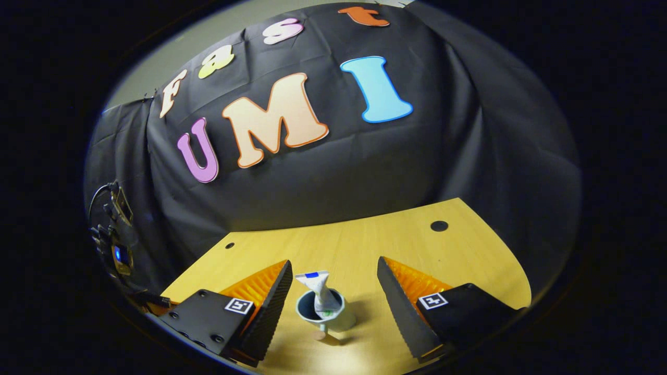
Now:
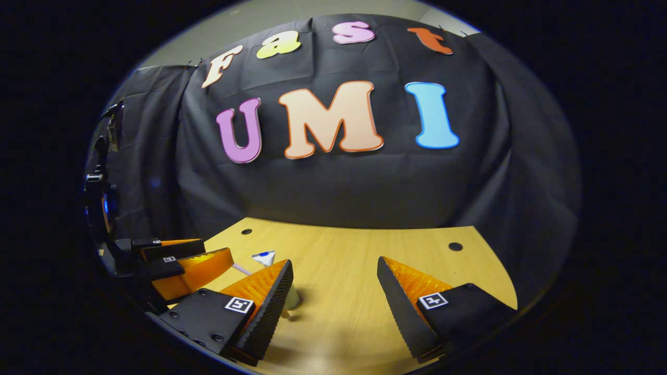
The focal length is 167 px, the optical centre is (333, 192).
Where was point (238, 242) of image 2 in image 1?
[223, 257]
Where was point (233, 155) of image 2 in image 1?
[199, 177]
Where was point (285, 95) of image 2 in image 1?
[226, 108]
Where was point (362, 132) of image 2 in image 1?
[304, 124]
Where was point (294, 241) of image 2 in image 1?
[271, 247]
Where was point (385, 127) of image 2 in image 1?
[327, 113]
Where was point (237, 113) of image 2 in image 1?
[191, 136]
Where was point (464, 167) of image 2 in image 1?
[428, 134]
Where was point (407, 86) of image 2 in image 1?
[343, 66]
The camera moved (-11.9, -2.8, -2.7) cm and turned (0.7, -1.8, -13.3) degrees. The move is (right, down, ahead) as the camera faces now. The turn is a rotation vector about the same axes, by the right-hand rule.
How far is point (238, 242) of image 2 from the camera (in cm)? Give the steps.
Match in image 1: (223, 257)
Lens distortion: too large to triangulate
Depth by eye ≈ 56.1 cm
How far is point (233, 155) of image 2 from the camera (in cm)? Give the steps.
Match in image 1: (199, 177)
Lens distortion: too large to triangulate
Depth by eye ≈ 62.4 cm
